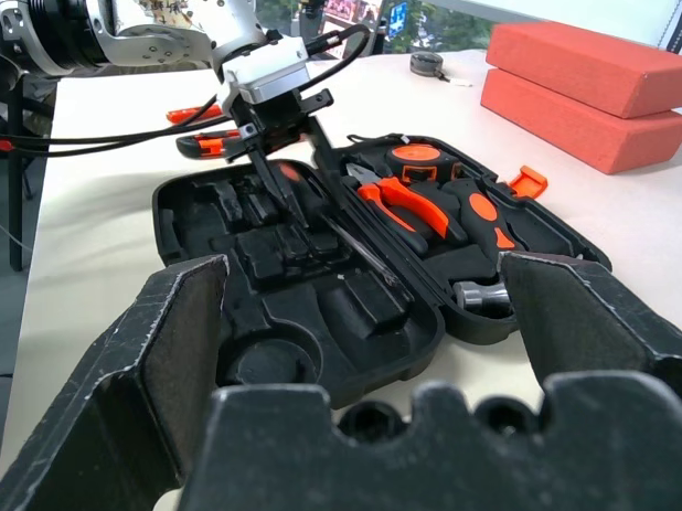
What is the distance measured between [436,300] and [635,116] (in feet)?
1.317

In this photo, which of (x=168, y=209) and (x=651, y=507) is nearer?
(x=651, y=507)

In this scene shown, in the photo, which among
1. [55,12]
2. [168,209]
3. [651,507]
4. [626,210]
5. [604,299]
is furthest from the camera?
[626,210]

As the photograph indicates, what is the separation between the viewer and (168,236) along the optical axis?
0.311 meters

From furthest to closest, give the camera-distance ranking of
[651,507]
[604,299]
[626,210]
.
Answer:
[626,210]
[604,299]
[651,507]

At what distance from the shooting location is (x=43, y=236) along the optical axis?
1.101 ft

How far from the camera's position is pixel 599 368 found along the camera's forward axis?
0.217 feet

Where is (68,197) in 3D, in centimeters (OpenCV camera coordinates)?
(-24.5, -5.3, 38.2)

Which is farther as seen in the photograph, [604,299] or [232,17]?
[232,17]

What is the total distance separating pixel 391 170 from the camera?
15.89 inches

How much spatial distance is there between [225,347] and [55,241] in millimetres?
191

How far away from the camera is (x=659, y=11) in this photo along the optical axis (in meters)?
0.708

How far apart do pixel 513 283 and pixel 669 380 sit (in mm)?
40

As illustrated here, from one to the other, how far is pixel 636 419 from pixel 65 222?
0.405 metres

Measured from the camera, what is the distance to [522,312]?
0.092 m

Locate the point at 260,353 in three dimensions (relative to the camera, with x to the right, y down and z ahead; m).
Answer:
(-0.045, 0.055, 0.241)

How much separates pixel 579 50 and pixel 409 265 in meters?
0.417

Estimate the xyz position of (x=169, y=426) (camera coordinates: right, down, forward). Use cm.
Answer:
(-2.5, 2.5, 6.2)

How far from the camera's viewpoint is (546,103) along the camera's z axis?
55.5 cm

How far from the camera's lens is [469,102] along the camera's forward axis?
2.255ft

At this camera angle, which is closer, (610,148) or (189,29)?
(189,29)

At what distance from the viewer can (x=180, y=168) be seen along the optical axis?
0.440m

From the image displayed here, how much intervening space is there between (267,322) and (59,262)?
0.178m
